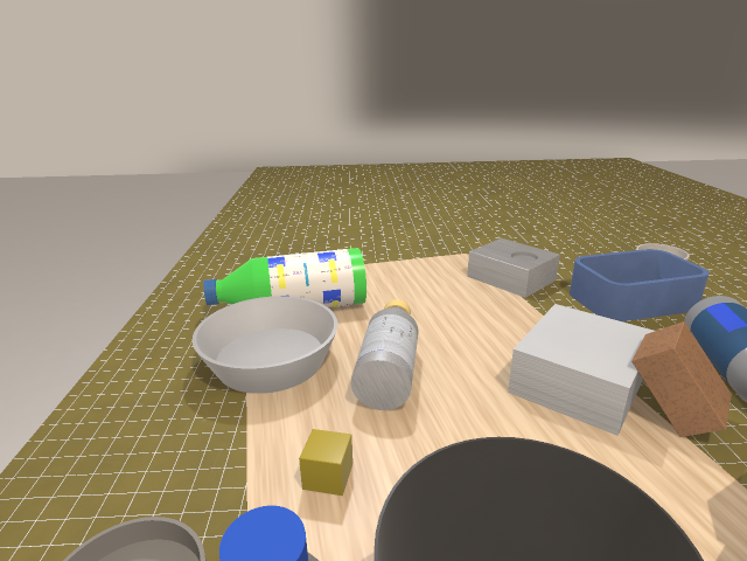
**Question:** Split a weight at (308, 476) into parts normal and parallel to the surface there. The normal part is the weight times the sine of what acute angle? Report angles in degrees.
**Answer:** Approximately 0 degrees.

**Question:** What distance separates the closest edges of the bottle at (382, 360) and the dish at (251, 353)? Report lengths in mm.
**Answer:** Approximately 28 millimeters.

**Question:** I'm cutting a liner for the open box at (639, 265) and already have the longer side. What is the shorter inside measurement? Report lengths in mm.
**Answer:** Approximately 80 millimeters.

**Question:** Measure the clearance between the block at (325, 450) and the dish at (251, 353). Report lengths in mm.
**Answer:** Approximately 78 millimeters.

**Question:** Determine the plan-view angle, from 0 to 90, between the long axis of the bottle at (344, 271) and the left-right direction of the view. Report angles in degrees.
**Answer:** Approximately 13 degrees.

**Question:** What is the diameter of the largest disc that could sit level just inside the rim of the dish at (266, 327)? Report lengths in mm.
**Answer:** Approximately 133 millimeters.

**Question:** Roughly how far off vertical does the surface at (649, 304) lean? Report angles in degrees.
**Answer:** Approximately 0 degrees.

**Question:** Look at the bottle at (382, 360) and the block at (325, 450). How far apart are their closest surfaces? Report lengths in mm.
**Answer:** Approximately 64 millimeters.

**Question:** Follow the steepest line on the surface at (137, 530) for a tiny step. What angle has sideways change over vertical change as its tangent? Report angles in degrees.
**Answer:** Approximately 1 degree.

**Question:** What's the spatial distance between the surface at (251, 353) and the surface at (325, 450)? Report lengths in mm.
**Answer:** Approximately 185 millimeters.

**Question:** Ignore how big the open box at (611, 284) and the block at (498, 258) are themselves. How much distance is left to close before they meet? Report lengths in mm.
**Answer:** Approximately 29 millimeters.

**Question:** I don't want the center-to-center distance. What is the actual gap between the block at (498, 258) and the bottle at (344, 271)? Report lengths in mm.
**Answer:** Approximately 159 millimeters.

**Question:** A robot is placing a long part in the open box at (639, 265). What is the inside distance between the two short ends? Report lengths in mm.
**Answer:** Approximately 124 millimeters.

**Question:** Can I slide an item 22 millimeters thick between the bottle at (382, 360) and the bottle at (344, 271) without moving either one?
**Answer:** Yes.

